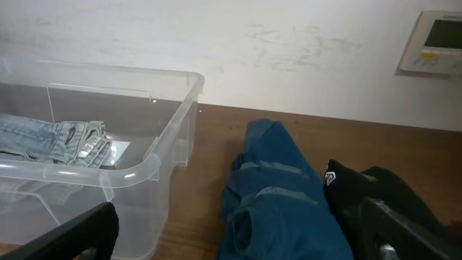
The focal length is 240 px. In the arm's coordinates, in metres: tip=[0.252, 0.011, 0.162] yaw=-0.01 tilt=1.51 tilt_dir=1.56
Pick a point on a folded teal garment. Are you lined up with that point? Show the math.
Folded teal garment: pixel (281, 202)
Going straight down, the gripper lands: below the picture
Offset right in the picture ≈ 0.059 m
Offset up in the picture ≈ 0.104 m
Picture right, in the arm's axes = (cos(yaw), sin(yaw)) = (cos(-0.01), sin(-0.01)) = (1.000, -0.010)
Picture up, in the arm's axes = (-sin(yaw), cos(yaw)) = (0.010, 1.000)
Move = offset right × picture right + offset up × picture up = 0.059 × (1.000, -0.010) + 0.104 × (0.010, 1.000) = (0.060, 0.103) m
Goal = tip + move = (0.252, 0.011) + (0.060, 0.103) = (0.312, 0.114) m
Length of the move = √(0.060² + 0.103²) = 0.119 m
Lined up (within 0.02 m)? 0.119 ≥ 0.02, so no
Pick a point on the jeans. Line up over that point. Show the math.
Jeans: pixel (58, 141)
Going straight down, the gripper lands: below the picture
Offset right in the picture ≈ -0.244 m
Offset up in the picture ≈ 0.223 m
Picture right, in the arm's axes = (cos(yaw), sin(yaw)) = (cos(-0.01), sin(-0.01)) = (1.000, -0.010)
Picture up, in the arm's axes = (-sin(yaw), cos(yaw)) = (0.010, 1.000)
Move = offset right × picture right + offset up × picture up = -0.244 × (1.000, -0.010) + 0.223 × (0.010, 1.000) = (-0.242, 0.225) m
Goal = tip + move = (0.252, 0.011) + (-0.242, 0.225) = (0.010, 0.236) m
Length of the move = √((-0.242)² + 0.225²) = 0.330 m
Lined up before moving (within 0.02 m)? 0.330 ≥ 0.02, so no
